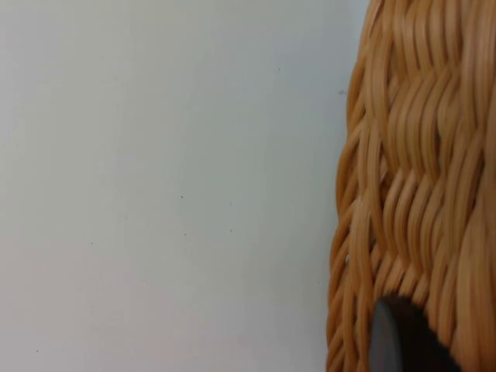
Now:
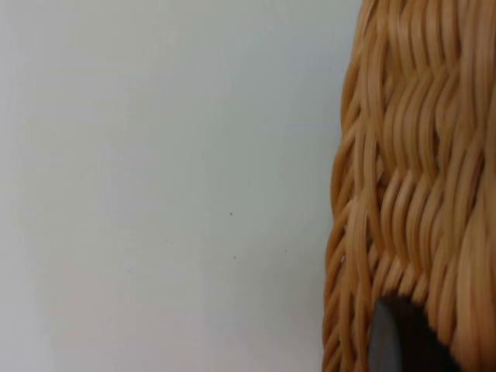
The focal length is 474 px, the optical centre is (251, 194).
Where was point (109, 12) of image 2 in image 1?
[73, 25]
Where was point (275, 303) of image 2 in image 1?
[222, 271]
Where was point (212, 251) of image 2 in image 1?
[165, 224]
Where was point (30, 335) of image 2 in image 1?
[8, 291]
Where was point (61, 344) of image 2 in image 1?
[35, 300]
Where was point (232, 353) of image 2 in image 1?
[185, 314]
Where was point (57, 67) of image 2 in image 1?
[31, 69]
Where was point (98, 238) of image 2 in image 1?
[66, 210]
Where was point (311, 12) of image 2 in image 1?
[243, 27]
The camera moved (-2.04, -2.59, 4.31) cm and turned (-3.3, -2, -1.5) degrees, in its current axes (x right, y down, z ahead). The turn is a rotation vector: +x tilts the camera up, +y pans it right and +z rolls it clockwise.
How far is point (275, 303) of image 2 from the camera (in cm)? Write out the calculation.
In image 1: (222, 271)
Lens distortion: small
Corrected for the turn = (222, 271) rotated by (3.3, 2, 1.5) degrees = (237, 243)
Disparity in y = 243 − 303 = -60 px
Pixels from centre = 243 − 194 = 49 px
Depth = (focal length × move down − pixels from centre × move ahead) ÷ disparity = (474 × (-2.59) − 49 × 4.31) ÷ (-60) = (-1227.66 − 211.19) ÷ (-60) = -1438.85 ÷ (-60) = 24.0 cm
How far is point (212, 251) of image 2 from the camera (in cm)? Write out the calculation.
In image 1: (165, 224)
Lens distortion: small
Corrected for the turn = (165, 224) rotated by (3.3, 2, 1.5) degrees = (182, 195)
Disparity in y = 195 − 251 = -56 px
Pixels from centre = 195 − 194 = 1 px
Depth = (focal length × move down − pixels from centre × move ahead) ÷ disparity = (474 × (-2.59) − 1 × 4.31) ÷ (-56) = (-1227.66 − 4.31) ÷ (-56) = -1231.97 ÷ (-56) = 22.0 cm
